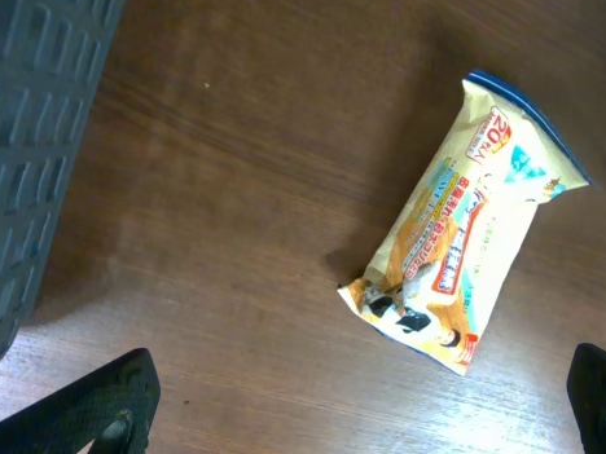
Operator: Which side of the image, right or left, is farther from the packet at (504, 164)?
A) left
B) right
Robot: A
Operator: If one sentence says the packet at (504, 164) is not left of centre and another says the packet at (504, 164) is not right of centre, which sentence is wrong, the second or the first?
A) the first
B) the second
Robot: B
